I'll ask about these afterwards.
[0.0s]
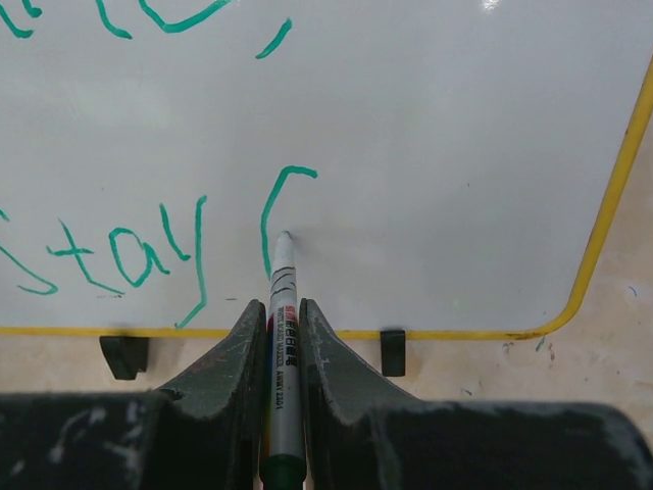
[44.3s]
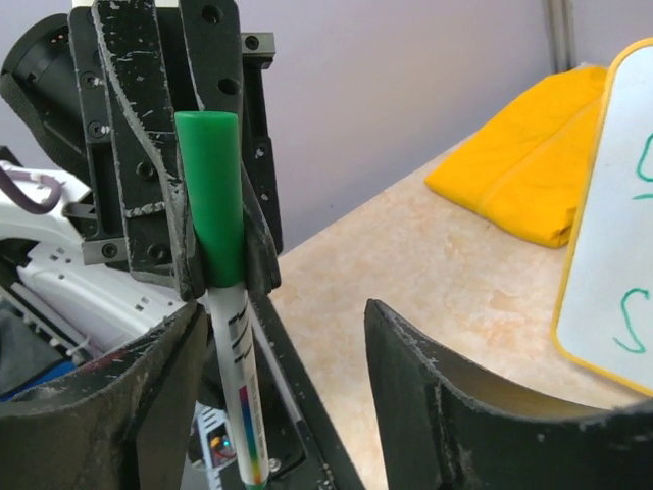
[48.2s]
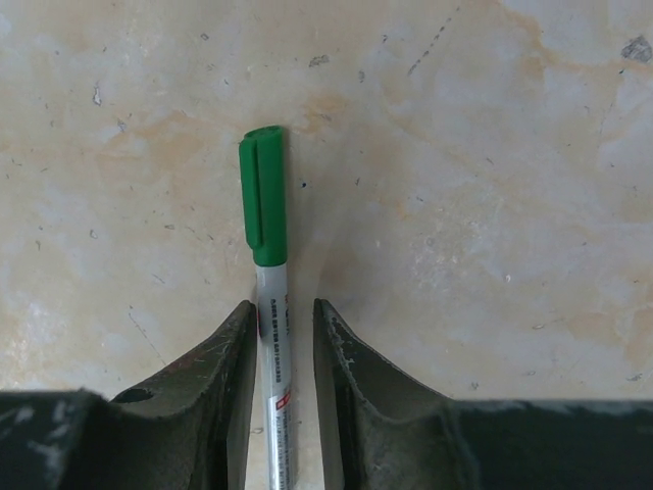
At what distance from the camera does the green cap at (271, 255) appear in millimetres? 140 mm
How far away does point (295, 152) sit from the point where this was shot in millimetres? 137 mm
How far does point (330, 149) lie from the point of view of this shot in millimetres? 136 mm
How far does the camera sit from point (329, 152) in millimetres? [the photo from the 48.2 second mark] 136 mm
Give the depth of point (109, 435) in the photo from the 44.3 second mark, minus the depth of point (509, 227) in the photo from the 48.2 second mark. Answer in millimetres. -72 mm
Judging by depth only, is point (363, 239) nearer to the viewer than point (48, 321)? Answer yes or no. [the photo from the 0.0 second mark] Yes
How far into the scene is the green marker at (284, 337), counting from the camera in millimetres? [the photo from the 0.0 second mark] 121 mm
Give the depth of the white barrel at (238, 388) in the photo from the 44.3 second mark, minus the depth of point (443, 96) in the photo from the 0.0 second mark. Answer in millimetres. -46 mm
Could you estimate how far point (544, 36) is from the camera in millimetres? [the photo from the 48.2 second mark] 124 mm
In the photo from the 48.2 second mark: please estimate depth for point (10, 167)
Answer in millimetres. 145 mm
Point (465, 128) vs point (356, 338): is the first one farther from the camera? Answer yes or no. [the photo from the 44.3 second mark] Yes
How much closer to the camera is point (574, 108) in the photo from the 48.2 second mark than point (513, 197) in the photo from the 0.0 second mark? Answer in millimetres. 65 mm
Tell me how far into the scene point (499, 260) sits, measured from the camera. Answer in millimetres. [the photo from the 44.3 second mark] 576 mm
